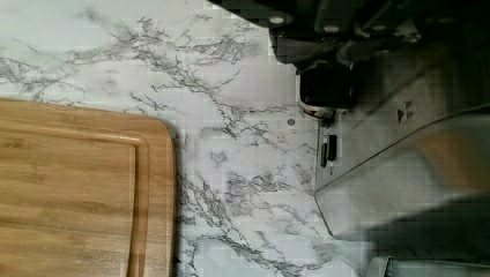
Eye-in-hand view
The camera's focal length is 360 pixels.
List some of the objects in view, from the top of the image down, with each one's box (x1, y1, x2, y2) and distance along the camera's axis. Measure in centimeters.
- stainless steel appliance: [315, 43, 490, 255]; 13.5 cm
- wooden cutting board: [0, 99, 176, 277]; 23.7 cm

